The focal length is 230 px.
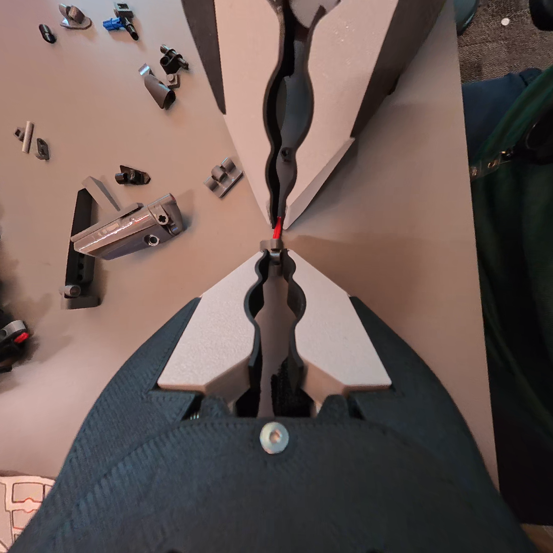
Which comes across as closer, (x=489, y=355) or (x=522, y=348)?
(x=522, y=348)

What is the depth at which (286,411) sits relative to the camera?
5.94 inches

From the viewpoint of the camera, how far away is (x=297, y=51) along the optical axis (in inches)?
6.18

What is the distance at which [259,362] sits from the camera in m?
0.080

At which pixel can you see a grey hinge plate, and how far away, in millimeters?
(223,181), 160 millimeters

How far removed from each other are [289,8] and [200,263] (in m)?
0.133

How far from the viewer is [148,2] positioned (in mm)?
173

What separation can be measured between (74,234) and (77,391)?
114 mm

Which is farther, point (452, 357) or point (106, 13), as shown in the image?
point (106, 13)

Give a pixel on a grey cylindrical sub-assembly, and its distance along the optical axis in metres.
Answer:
(128,230), 0.147 metres

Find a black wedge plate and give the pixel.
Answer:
[79, 254]

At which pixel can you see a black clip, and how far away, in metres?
(131,178), 0.162 metres

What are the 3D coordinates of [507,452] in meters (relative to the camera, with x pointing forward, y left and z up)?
(0.196, -0.195, -0.148)

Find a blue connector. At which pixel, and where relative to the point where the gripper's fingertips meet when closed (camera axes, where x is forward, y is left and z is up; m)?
(112, 24), offset (0.019, 0.121, 0.170)

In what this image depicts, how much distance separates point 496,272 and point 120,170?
27.1cm

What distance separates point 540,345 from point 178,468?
0.194 m

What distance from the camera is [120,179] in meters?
0.164

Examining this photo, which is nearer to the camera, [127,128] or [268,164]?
[268,164]

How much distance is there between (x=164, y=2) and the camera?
0.561 ft

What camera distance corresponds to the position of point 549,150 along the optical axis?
0.120 metres

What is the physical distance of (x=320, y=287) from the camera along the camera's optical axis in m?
0.101

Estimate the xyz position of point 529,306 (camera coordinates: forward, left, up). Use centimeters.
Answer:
(13.7, -14.9, -1.8)
